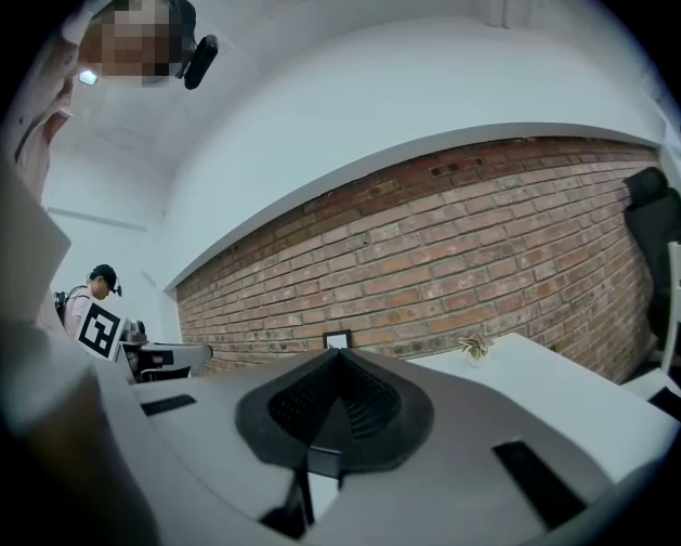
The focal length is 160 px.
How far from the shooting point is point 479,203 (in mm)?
432

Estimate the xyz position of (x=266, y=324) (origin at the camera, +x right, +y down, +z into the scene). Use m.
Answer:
(-0.357, 0.250, 0.737)

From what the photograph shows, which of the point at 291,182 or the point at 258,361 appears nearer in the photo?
the point at 291,182

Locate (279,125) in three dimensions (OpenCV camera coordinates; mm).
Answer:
(-311, -748, 629)

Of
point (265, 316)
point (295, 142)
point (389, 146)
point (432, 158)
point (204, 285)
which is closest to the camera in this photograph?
point (389, 146)

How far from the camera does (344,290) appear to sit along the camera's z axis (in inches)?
23.59

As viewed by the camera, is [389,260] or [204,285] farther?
[204,285]

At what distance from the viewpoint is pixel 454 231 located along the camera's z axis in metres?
0.466

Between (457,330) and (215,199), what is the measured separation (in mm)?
1310

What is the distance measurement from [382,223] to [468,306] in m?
0.402

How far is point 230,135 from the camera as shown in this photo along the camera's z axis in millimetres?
836

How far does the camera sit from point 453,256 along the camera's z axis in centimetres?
46.5

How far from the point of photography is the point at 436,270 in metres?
0.483

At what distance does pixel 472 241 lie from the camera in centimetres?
44.1

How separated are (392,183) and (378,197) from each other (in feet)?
0.256

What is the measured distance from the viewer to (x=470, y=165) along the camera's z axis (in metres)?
0.440

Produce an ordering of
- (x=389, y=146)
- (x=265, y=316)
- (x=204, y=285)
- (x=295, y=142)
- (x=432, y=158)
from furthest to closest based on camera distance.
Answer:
(x=204, y=285)
(x=265, y=316)
(x=295, y=142)
(x=432, y=158)
(x=389, y=146)

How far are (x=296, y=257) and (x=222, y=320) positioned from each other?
2.280ft

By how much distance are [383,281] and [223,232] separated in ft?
2.582

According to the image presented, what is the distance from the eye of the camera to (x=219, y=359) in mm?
904

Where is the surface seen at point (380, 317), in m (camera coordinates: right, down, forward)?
(0.138, 0.155, 0.543)

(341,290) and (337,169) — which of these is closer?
(337,169)

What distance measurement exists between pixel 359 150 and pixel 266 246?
59.5 cm
